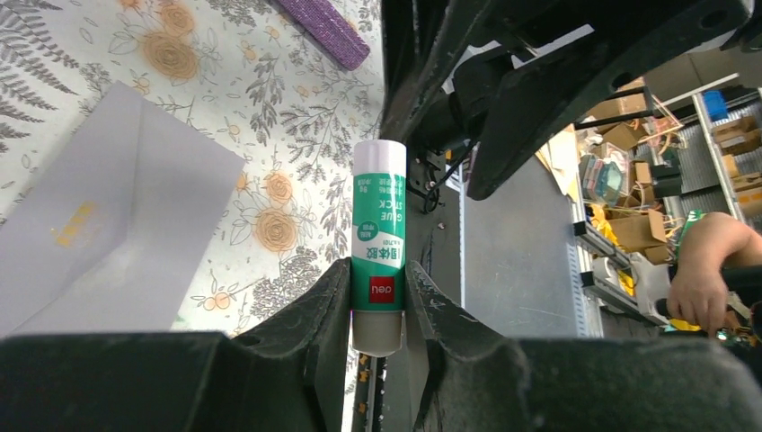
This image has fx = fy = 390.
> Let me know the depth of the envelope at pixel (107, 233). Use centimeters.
It's roughly 25.9 centimeters from the lens.
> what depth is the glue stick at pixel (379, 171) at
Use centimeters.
About 13.6 centimeters from the camera.
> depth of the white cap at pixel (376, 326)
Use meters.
It's 0.130 meters away.
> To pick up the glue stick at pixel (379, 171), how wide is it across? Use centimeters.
The glue stick at pixel (379, 171): about 1.9 centimeters.
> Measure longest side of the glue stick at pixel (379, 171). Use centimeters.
7.5 centimeters or so.
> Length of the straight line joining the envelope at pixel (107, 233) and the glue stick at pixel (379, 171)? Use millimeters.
That's roughly 224 millimeters.
